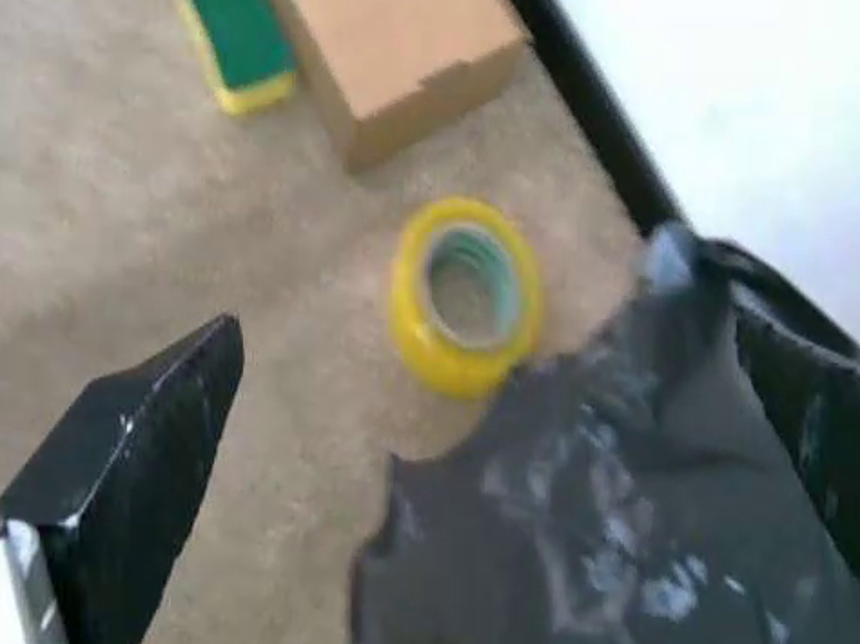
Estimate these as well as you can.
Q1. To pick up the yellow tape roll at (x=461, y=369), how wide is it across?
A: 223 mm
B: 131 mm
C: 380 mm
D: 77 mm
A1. B

